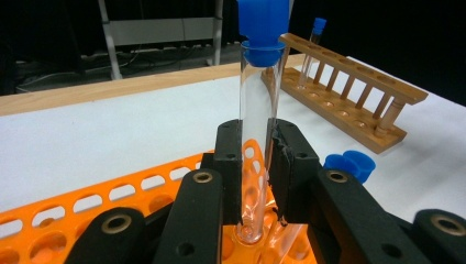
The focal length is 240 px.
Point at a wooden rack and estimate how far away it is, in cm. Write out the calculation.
Location: (369, 125)
Endpoints: (329, 120), (355, 61)
Apparent size = sqrt((355 - 329)^2 + (120 - 61)^2) = 64 px
True size: about 8.9 cm
Depth = focal length * true size / apparent size = 240 * 8.9 / 64 = 33.4 cm
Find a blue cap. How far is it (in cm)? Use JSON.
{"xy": [353, 162], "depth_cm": 11.8}
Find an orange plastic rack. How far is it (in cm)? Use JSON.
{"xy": [48, 242], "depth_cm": 14.4}
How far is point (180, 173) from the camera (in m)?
0.257
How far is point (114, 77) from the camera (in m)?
1.605
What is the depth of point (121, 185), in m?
0.182
